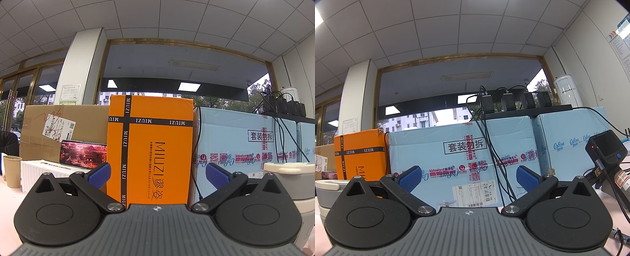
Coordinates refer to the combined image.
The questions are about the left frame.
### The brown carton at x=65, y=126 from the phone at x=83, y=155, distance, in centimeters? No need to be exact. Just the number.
12

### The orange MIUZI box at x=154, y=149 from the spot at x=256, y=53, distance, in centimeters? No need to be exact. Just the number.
313

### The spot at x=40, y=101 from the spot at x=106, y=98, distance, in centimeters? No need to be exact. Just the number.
174

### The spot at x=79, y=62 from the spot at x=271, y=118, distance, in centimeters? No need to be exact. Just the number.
226

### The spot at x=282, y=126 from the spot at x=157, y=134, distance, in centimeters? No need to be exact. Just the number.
48

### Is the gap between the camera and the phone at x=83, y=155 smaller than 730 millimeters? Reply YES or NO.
YES.

